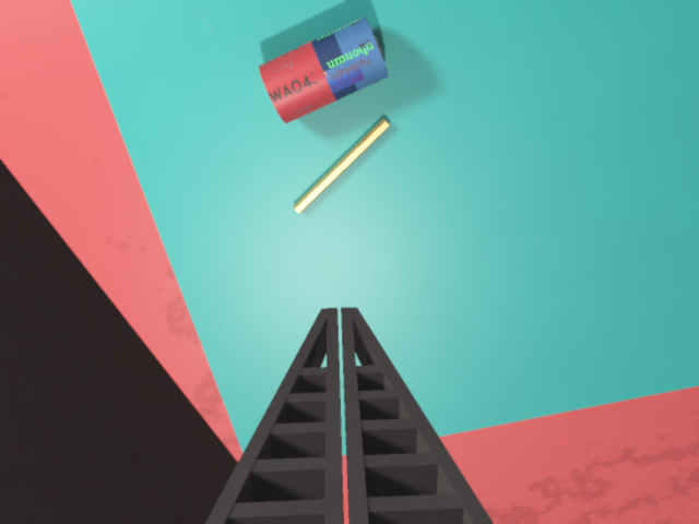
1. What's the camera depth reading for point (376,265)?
Approx. 370 millimeters
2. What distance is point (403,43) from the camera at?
Approx. 313 millimeters
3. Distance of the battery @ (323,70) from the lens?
Approx. 285 millimeters
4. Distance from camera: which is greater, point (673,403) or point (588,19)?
Point (673,403)
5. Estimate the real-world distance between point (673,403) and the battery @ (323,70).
Approx. 366 millimeters
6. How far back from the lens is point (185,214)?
Approx. 348 millimeters
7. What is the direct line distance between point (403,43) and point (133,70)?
Approx. 150 millimeters
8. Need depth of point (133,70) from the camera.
Approx. 311 millimeters
